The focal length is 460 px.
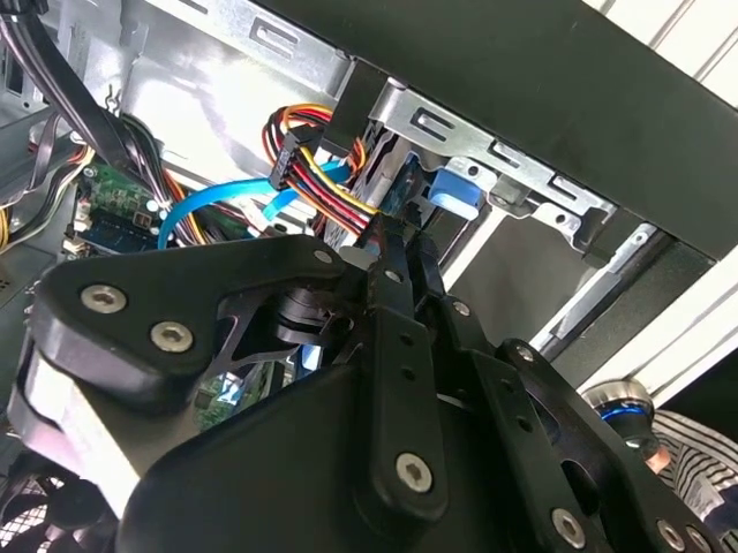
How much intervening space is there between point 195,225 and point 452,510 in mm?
224

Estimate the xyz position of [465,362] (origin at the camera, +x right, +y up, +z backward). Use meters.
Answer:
(0.022, -0.020, -0.102)

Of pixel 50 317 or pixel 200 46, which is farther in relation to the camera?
pixel 200 46

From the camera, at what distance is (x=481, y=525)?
68 millimetres

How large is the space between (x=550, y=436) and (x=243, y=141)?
263 millimetres

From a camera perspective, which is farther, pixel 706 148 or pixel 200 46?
pixel 200 46

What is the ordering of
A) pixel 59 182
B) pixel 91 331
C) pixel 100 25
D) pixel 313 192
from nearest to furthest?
pixel 91 331 < pixel 313 192 < pixel 100 25 < pixel 59 182

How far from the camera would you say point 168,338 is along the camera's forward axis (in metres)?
0.069

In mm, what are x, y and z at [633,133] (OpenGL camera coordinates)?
(74, 39, -125)

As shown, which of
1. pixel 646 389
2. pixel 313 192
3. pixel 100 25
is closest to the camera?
pixel 313 192

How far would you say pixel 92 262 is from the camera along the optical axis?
74 mm

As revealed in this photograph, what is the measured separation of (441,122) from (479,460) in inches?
3.46

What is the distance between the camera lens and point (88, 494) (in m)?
0.337

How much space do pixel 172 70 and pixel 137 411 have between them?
26.8 centimetres

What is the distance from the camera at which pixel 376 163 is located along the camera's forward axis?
0.624 feet

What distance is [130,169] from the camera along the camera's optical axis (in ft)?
0.745

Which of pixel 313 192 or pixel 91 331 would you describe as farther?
pixel 313 192

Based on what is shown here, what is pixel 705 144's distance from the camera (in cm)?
12.7

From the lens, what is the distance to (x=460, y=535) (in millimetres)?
65

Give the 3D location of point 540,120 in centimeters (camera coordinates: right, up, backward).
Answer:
(4.7, 4.2, -12.3)

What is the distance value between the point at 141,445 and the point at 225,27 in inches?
3.87

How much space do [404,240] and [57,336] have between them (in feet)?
0.344

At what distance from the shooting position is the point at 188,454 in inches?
2.32
